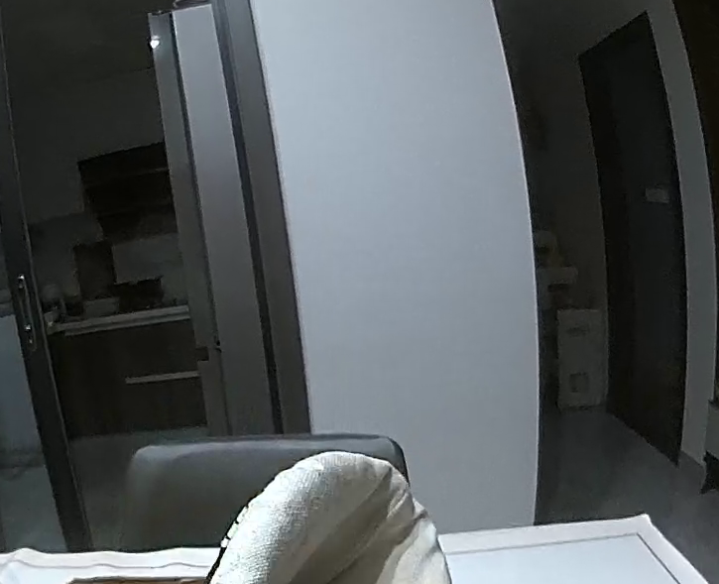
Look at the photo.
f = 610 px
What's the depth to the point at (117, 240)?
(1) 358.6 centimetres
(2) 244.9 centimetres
1
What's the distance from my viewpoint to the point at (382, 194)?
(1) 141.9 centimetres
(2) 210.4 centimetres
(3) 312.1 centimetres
1
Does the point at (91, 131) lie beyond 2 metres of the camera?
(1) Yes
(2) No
1
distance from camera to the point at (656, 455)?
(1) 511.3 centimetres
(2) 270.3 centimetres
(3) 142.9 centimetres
2
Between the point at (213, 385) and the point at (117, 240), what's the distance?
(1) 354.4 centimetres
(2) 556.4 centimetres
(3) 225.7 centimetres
3
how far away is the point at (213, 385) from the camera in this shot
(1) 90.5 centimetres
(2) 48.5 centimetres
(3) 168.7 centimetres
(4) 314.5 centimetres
3
